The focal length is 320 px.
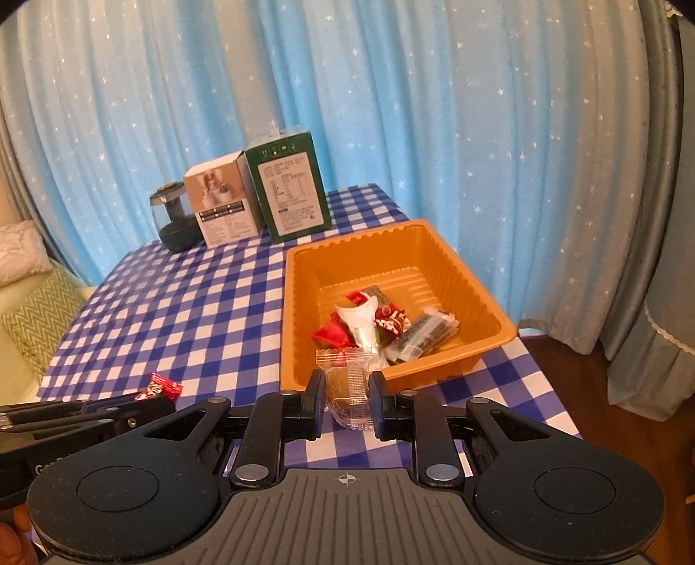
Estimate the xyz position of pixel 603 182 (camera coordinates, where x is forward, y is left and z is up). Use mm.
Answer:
(742, -818, 378)

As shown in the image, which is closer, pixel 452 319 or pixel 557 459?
pixel 557 459

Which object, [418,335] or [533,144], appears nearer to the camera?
[418,335]

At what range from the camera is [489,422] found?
0.075 m

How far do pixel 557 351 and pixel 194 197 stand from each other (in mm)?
1414

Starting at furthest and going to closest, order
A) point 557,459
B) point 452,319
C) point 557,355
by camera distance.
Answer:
point 557,355 → point 452,319 → point 557,459

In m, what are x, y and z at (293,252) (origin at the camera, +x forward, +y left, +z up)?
(0.464, 0.077, 0.071)

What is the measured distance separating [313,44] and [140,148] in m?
0.676

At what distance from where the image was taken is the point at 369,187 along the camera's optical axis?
830 millimetres

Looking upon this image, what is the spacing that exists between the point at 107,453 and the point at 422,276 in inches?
17.78

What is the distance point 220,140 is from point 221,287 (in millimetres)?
609

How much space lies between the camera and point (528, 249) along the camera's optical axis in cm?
96.0

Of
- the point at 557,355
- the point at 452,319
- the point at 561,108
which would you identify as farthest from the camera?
the point at 557,355

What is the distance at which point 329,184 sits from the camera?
34.95 inches

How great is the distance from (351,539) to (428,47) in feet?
3.016

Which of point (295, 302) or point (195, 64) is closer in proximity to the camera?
point (295, 302)

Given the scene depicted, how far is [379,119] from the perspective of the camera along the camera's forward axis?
760 mm

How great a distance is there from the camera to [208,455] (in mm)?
67

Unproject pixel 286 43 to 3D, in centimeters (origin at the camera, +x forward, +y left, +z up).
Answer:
(67.4, 16.4, 70.6)

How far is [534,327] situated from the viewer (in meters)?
1.226

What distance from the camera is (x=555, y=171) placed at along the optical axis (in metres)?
0.796

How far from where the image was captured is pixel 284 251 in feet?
1.968

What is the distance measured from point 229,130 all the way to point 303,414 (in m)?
1.026
